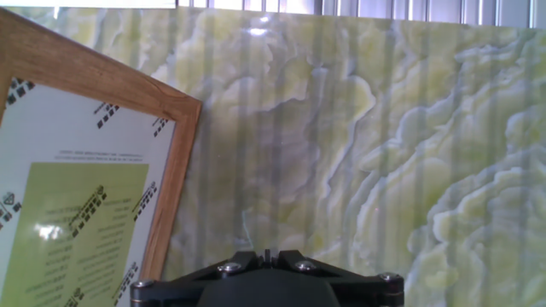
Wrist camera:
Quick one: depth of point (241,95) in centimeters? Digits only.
42.8
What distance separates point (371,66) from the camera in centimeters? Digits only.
43.1
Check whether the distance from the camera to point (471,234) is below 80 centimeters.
yes
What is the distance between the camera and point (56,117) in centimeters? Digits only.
23.5
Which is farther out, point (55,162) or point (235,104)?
point (235,104)
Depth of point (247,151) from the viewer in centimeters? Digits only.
42.8
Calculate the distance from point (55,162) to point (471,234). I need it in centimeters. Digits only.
41.4
